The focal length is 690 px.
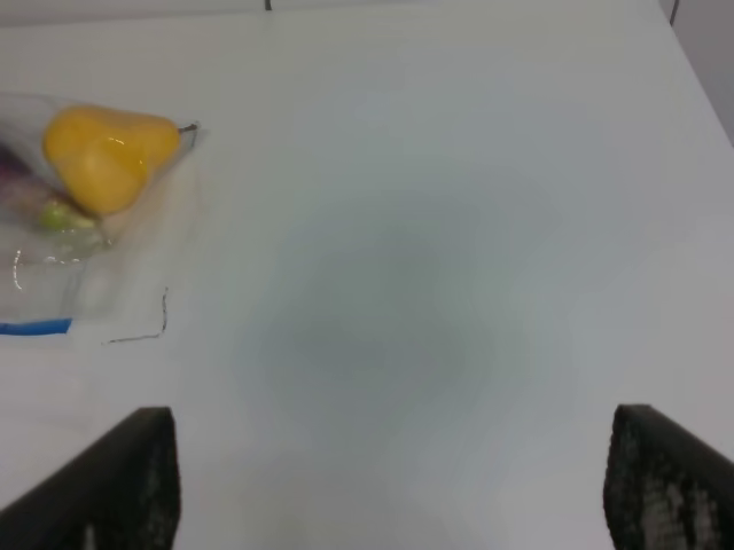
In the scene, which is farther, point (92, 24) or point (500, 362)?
point (92, 24)

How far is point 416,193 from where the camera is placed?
1.748 feet

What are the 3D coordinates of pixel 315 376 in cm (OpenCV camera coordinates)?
(-3.1, 6.1, 43.3)

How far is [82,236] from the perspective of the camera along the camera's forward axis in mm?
530

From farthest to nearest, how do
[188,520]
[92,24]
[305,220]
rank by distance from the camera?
[92,24] > [305,220] > [188,520]

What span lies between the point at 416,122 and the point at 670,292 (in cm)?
25.1

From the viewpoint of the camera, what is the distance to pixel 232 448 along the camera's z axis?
15.99 inches

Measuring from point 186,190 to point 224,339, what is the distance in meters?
0.158

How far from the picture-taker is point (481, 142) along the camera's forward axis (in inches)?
22.19

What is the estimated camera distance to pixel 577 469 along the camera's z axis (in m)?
0.379

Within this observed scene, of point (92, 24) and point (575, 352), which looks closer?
point (575, 352)

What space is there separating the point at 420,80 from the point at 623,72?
0.176m

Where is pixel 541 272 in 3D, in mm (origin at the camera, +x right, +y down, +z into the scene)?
(120, -5, 470)

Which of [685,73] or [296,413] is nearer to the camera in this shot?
[296,413]

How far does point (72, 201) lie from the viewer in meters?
0.535

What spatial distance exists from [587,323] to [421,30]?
37.5 centimetres

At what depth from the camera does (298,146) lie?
0.584 metres

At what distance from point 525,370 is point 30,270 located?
364mm

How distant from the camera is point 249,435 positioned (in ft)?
1.347

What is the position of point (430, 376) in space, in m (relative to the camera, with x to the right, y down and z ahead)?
(0.041, 0.060, 0.425)

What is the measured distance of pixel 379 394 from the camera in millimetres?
420

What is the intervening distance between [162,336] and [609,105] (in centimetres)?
40.2

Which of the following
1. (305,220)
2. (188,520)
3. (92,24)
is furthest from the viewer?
(92,24)
